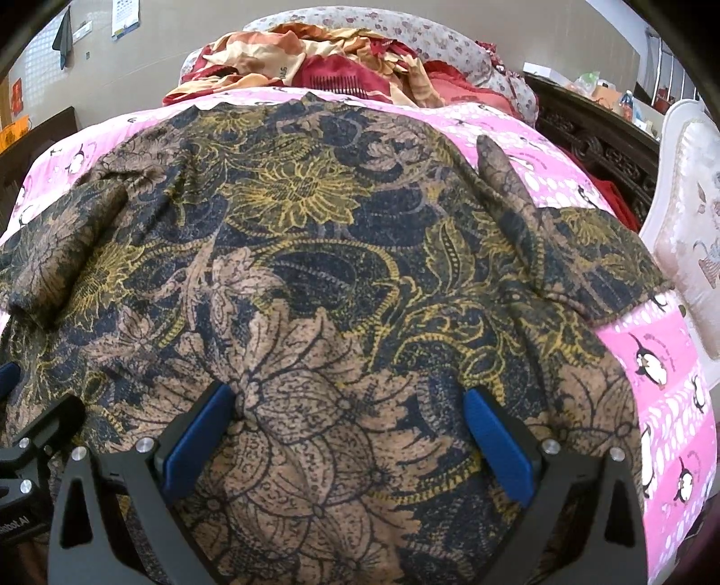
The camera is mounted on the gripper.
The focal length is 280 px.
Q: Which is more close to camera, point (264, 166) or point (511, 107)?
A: point (264, 166)
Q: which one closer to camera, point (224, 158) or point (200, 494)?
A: point (200, 494)
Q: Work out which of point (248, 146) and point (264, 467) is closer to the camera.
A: point (264, 467)
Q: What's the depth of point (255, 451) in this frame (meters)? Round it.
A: 0.09
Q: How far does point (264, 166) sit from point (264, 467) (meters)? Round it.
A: 0.20
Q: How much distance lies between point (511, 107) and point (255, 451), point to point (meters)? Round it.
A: 1.05
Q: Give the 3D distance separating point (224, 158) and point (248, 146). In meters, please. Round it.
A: 0.02
